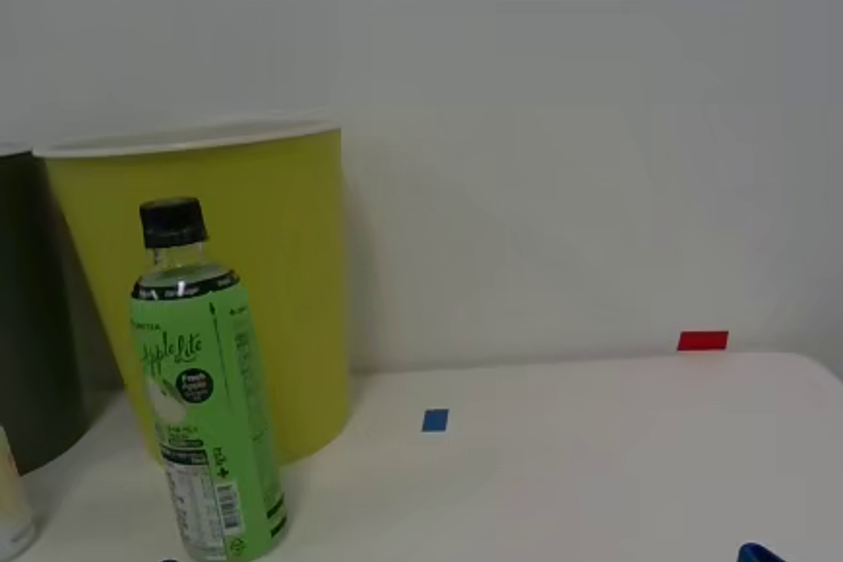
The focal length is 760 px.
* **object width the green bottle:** 2.3 inches.
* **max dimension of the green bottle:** 8.1 inches.
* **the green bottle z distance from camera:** 15.2 inches.
